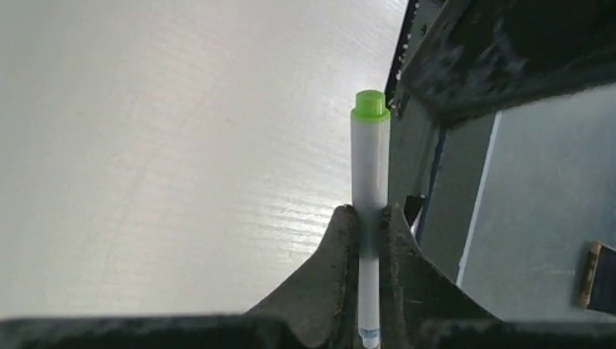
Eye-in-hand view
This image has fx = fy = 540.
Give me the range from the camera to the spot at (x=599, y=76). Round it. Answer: Maybe 0.08 metres.
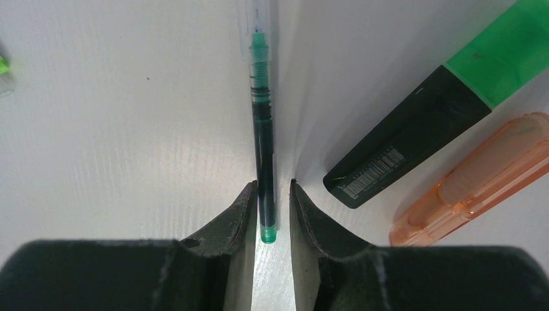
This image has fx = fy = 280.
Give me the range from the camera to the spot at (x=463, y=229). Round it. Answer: Maybe 0.15 metres.
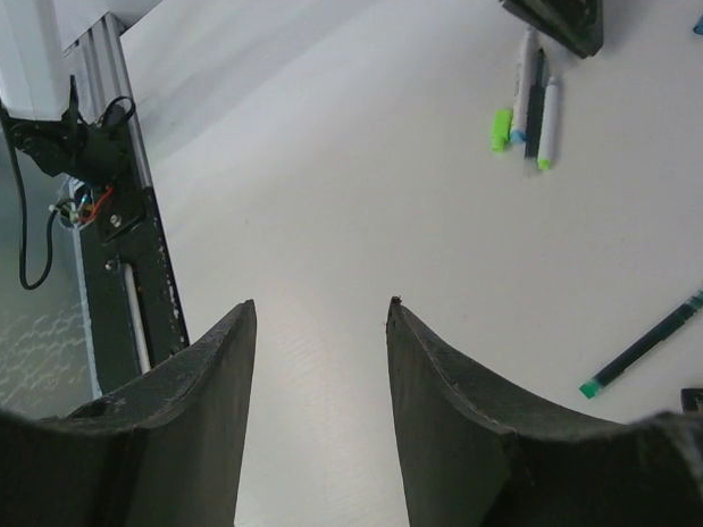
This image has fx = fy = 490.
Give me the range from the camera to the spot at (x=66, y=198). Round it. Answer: Maybe 0.63 metres.
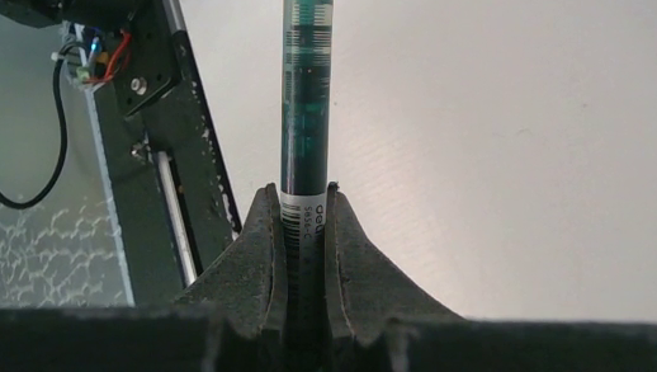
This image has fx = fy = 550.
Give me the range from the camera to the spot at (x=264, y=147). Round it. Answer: Maybe 0.38 metres.
